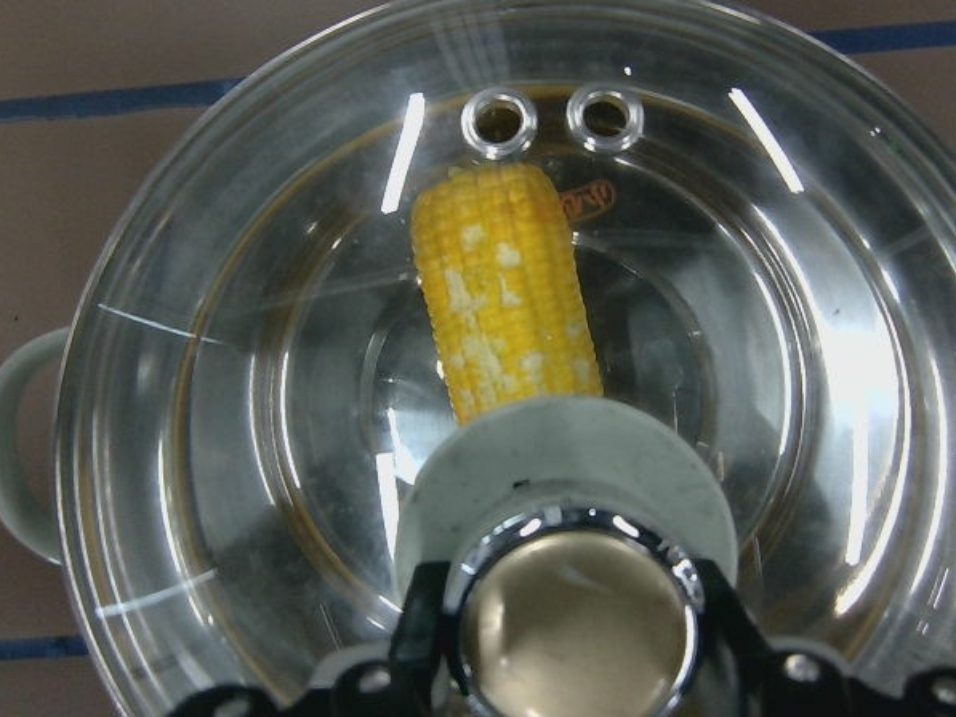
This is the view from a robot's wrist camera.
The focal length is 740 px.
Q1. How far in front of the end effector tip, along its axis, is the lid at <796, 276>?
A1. 3.0 in.

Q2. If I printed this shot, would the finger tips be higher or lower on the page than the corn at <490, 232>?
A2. Lower.

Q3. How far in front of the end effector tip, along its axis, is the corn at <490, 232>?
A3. 2.6 in.

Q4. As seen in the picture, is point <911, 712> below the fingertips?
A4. Yes.

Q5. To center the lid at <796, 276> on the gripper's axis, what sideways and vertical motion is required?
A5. 3.0 in to the right, 2.7 in up.

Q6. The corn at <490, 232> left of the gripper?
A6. Yes.

